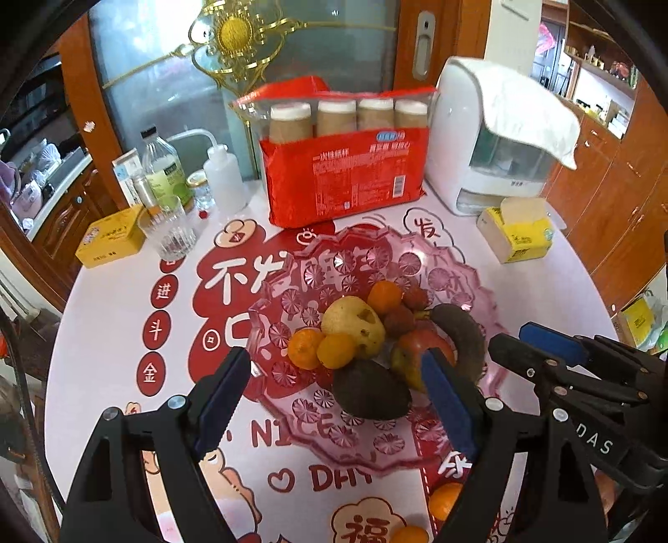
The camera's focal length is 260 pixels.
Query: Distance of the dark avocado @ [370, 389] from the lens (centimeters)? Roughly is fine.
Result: It's about 21 centimeters away.
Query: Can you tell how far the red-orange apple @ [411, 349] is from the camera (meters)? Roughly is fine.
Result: 0.24 meters, roughly.
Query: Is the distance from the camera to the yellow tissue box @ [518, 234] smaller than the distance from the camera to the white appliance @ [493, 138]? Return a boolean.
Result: false
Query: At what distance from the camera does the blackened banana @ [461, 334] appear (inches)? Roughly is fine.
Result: 10 inches.
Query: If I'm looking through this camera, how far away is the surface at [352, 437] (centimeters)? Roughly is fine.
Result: Looks like 20 centimeters.
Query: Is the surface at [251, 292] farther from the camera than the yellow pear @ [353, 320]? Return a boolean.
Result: true
